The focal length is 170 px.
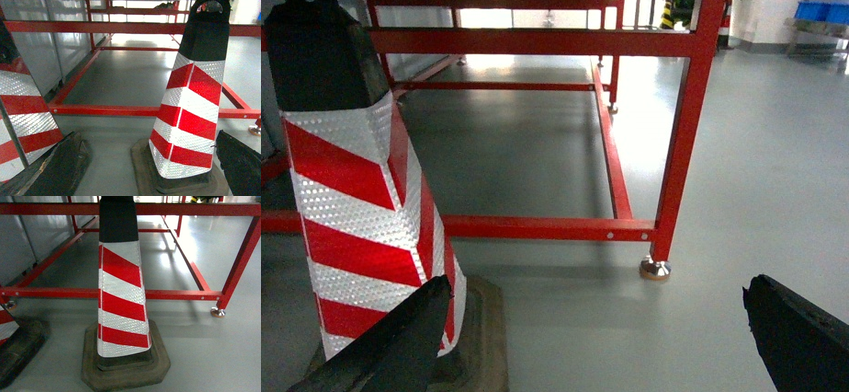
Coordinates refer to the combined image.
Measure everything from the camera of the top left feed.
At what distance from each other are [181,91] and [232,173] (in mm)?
388

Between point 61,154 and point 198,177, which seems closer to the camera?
point 61,154

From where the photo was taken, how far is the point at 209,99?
1.536 feet

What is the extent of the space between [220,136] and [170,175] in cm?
53.6

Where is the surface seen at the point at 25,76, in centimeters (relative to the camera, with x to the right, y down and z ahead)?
(-31.1, -7.4, 47.0)

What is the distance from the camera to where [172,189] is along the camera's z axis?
59.7cm

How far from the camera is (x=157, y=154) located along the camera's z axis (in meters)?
0.620

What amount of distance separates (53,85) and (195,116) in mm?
1020

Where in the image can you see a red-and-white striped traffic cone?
(190, 110)

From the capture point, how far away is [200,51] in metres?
0.412

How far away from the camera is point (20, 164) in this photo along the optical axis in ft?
1.481

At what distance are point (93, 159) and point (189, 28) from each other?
0.644 m

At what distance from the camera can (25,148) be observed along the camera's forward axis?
0.468 meters

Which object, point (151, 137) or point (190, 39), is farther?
point (151, 137)

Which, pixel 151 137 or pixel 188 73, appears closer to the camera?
pixel 188 73

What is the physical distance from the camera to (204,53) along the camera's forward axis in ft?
1.356

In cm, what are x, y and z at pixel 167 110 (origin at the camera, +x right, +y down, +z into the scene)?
(11.0, 2.6, 55.3)

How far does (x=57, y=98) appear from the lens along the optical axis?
0.949m
